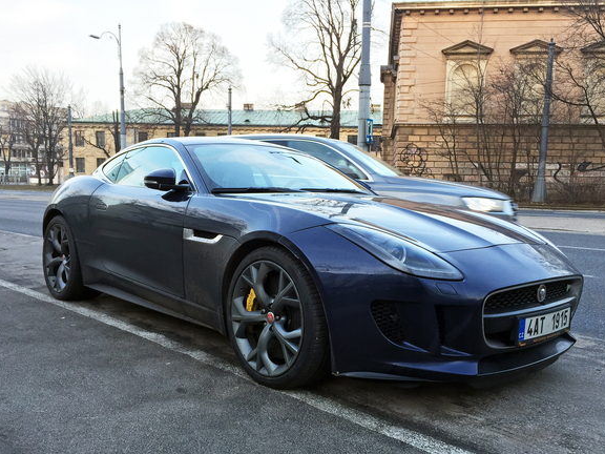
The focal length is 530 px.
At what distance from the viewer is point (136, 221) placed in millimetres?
3629

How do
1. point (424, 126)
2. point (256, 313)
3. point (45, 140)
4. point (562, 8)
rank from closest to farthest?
point (256, 313) < point (562, 8) < point (424, 126) < point (45, 140)

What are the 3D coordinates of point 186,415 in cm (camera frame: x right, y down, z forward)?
(-53, 86, 244)

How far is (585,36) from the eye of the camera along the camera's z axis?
24438 mm

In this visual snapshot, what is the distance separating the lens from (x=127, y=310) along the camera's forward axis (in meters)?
4.33

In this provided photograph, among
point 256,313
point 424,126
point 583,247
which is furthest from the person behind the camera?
point 424,126

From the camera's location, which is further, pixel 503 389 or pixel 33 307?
pixel 33 307

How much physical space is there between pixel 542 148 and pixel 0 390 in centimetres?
2266

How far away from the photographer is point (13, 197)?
91.7 ft

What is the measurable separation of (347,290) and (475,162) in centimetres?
2740

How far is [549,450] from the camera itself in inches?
84.5

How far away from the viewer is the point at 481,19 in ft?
99.8

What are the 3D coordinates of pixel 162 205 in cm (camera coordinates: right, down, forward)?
(-90, -14, 345)

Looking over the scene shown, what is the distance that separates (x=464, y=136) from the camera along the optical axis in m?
28.6

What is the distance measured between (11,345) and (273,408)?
194cm

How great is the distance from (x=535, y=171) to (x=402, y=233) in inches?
971

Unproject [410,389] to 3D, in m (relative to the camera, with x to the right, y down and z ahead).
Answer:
(0.56, 0.84, 2.74)

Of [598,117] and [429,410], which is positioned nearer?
[429,410]

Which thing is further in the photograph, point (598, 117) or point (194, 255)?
point (598, 117)

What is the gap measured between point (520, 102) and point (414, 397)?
82.4ft

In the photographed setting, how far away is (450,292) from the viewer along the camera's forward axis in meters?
2.27

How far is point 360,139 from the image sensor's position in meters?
14.3

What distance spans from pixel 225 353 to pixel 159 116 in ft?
149
